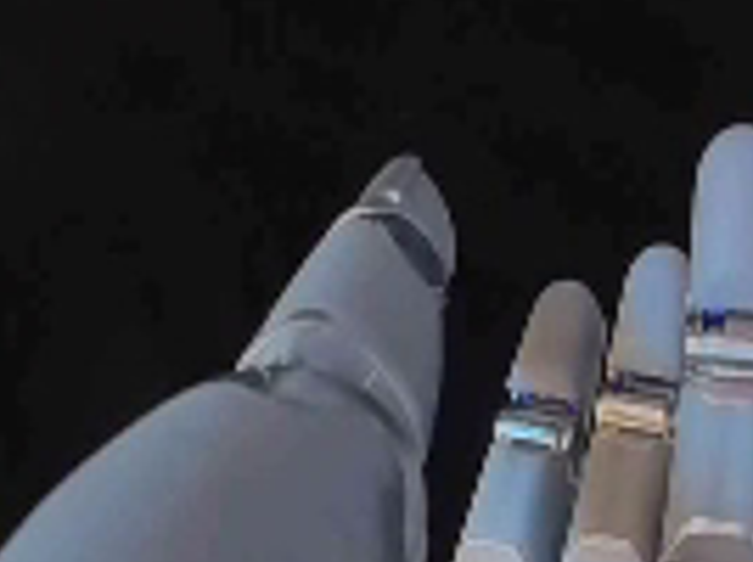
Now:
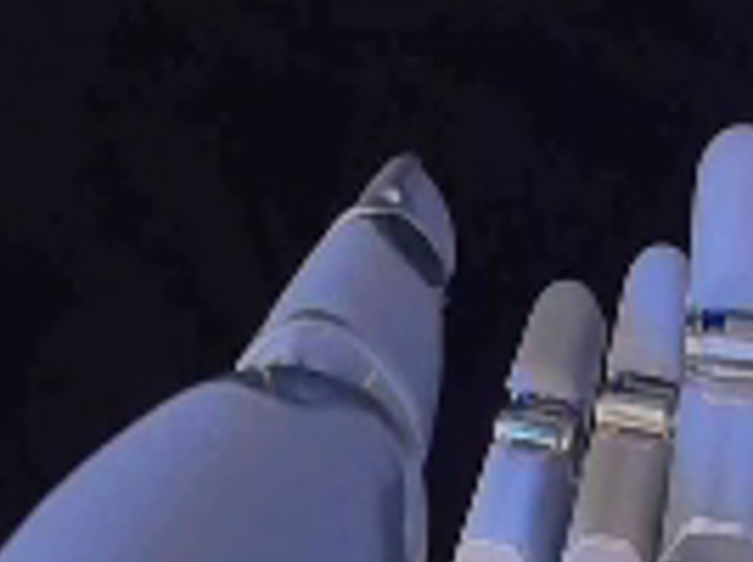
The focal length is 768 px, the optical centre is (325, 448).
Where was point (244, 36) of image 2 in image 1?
[240, 79]
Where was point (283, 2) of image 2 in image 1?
[280, 46]
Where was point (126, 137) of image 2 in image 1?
[120, 174]
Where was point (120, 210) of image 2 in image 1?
[112, 248]
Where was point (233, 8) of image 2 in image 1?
[230, 49]
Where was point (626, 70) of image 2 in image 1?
[619, 129]
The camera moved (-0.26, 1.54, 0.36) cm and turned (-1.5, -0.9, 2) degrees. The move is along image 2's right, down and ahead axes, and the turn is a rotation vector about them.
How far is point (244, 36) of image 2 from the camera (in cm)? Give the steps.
Match in image 1: (240, 79)
Lens distortion: too large to triangulate
Depth ≈ 64.7 cm
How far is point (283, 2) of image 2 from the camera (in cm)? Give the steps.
Match in image 1: (280, 46)
Lens distortion: too large to triangulate
Depth ≈ 64.8 cm
